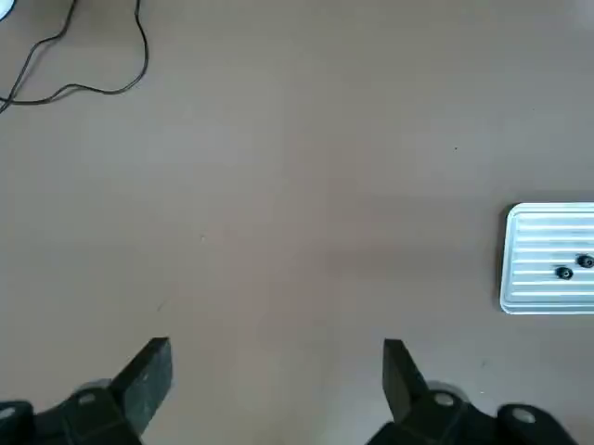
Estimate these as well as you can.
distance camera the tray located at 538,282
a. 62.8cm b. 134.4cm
a
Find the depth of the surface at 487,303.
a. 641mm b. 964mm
a
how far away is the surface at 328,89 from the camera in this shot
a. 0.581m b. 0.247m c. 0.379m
a
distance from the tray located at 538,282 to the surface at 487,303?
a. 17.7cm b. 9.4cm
b
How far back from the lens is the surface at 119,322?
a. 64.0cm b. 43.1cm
a
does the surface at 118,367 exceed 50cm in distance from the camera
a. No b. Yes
b
